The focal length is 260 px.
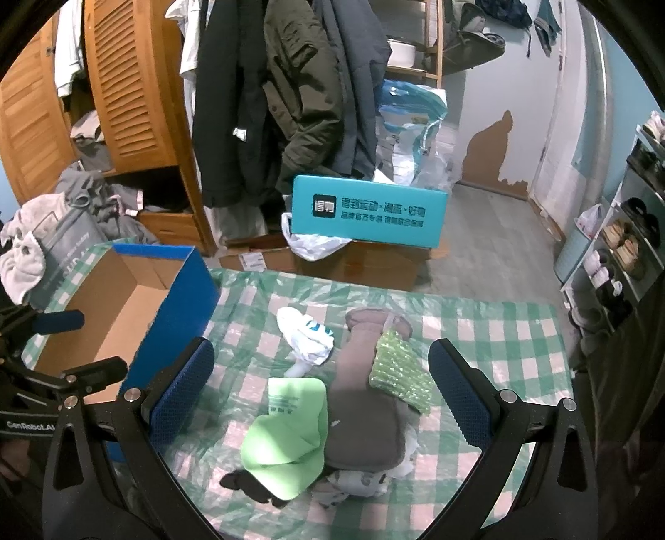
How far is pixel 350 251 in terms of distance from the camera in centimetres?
62.3

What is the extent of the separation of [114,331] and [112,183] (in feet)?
2.961

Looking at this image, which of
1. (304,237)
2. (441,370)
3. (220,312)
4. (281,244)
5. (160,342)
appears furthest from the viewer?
(281,244)

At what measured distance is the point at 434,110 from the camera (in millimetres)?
417

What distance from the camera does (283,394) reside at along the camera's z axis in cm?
26.9

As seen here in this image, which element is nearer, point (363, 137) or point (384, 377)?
point (384, 377)

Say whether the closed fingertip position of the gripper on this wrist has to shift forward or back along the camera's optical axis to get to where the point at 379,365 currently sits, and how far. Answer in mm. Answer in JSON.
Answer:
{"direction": "forward", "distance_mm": 126}

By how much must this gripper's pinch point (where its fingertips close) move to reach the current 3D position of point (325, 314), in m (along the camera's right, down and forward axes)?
(0.004, 0.032, 0.255)

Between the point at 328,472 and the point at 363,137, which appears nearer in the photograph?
the point at 328,472

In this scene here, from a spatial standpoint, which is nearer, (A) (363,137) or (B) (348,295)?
(B) (348,295)

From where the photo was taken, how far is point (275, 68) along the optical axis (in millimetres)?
481

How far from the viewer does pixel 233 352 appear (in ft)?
1.081

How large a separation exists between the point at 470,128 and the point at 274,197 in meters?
1.317

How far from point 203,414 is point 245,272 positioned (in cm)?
24.4

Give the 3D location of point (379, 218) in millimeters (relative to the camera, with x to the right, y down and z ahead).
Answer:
(127, -111, 547)

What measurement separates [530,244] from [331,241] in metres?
1.203

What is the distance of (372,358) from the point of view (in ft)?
0.971

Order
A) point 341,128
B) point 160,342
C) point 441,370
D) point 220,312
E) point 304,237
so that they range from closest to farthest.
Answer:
point 441,370, point 160,342, point 220,312, point 341,128, point 304,237

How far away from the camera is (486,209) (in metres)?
1.257

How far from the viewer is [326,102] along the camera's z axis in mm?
431

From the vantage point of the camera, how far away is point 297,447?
23.0cm

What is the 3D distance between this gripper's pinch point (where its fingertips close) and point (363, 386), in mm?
184

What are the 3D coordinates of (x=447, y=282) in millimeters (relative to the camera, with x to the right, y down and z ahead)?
(479, 53, 899)

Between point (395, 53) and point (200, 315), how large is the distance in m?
0.811

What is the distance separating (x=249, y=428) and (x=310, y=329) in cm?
14.8

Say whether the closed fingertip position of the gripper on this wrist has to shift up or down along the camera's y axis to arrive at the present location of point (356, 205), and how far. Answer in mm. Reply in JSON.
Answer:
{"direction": "up", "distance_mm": 173}

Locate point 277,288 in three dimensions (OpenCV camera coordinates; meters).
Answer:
(-0.071, 0.032, 0.406)
